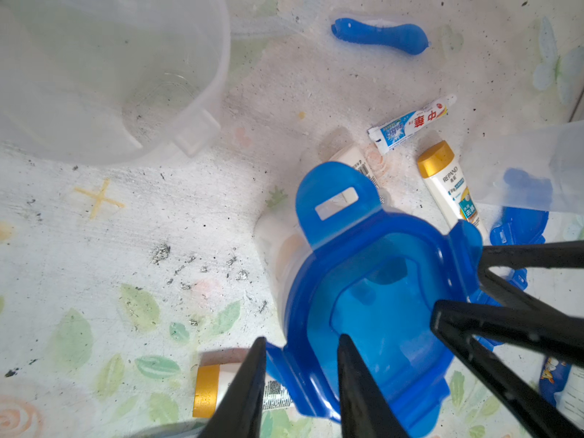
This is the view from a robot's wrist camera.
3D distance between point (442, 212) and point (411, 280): 8 in
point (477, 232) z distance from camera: 5 in
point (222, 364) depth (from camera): 9 in
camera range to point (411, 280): 4 in
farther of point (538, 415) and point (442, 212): point (442, 212)
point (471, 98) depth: 11 in
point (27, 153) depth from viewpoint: 7 in
